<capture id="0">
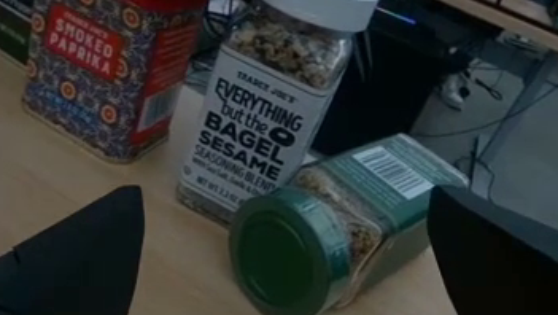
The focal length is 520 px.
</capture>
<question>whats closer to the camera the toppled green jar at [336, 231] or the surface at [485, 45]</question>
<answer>the toppled green jar at [336, 231]</answer>
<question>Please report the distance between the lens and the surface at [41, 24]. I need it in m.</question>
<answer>~0.212 meters</answer>
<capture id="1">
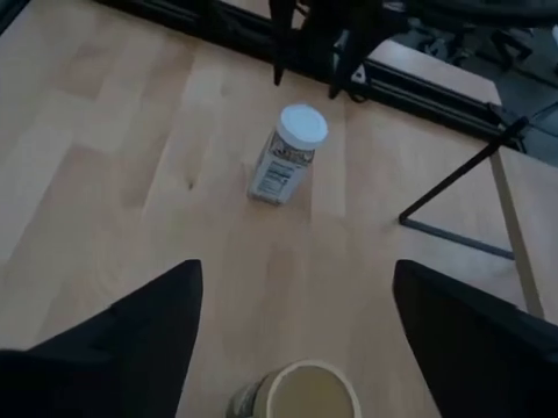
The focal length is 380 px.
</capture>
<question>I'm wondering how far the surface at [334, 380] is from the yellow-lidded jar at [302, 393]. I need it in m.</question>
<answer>~0.021 meters</answer>
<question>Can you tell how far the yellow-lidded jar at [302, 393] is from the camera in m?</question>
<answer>~0.214 meters</answer>
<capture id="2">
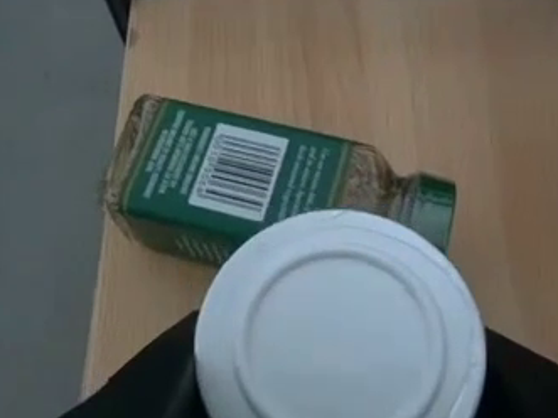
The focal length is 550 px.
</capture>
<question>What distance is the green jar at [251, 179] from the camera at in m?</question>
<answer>~0.164 meters</answer>
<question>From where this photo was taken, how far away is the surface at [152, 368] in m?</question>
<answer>~0.079 meters</answer>
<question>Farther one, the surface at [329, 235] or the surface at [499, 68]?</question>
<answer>the surface at [499, 68]</answer>
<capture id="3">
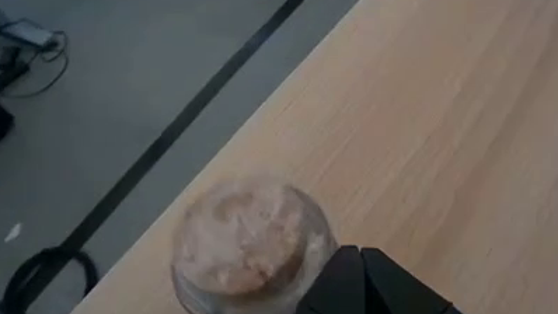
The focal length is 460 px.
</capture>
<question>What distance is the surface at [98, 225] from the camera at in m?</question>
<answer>~1.429 meters</answer>
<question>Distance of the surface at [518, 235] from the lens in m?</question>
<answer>~0.140 meters</answer>
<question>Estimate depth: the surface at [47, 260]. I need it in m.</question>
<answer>~1.399 meters</answer>
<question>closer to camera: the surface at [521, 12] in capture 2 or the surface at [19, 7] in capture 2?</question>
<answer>the surface at [521, 12] in capture 2</answer>
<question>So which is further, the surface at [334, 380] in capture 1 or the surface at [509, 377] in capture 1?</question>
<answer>the surface at [334, 380] in capture 1</answer>
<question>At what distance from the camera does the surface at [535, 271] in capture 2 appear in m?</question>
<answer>~0.194 meters</answer>
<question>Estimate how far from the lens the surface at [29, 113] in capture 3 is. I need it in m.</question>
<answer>~1.879 meters</answer>
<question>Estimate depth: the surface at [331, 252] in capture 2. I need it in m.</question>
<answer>~0.084 meters</answer>
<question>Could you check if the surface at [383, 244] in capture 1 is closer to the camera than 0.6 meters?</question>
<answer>yes</answer>
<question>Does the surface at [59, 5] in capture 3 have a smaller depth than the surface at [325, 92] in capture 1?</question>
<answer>no</answer>
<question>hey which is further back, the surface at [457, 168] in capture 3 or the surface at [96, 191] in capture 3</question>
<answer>the surface at [96, 191] in capture 3</answer>
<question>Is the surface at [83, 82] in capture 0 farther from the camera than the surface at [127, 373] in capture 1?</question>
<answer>yes</answer>
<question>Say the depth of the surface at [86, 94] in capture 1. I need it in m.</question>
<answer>~0.402 meters</answer>
